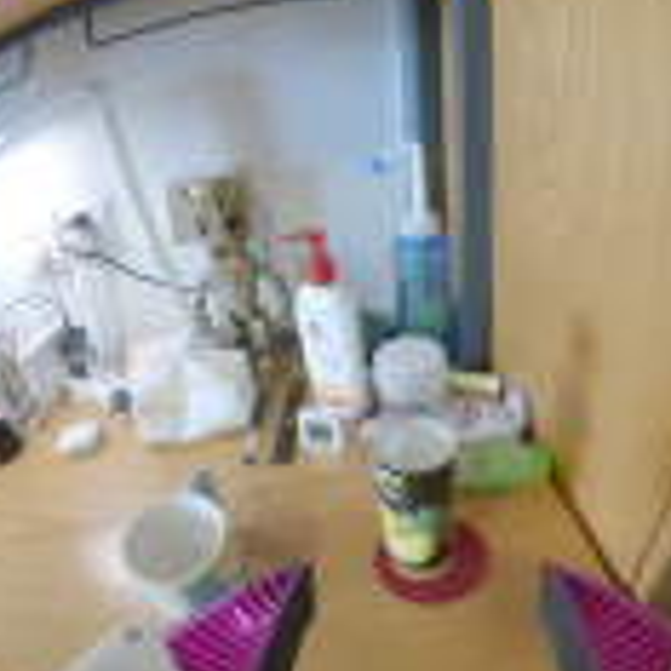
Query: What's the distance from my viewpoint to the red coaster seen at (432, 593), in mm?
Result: About 327mm.
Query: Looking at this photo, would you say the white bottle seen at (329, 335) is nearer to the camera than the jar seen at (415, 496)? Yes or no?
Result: no
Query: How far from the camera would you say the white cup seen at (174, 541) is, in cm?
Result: I'd say 34.7cm.
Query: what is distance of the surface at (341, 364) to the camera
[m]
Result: Close to 0.494m.
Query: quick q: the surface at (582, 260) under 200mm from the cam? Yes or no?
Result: no
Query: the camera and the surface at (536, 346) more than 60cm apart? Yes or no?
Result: no
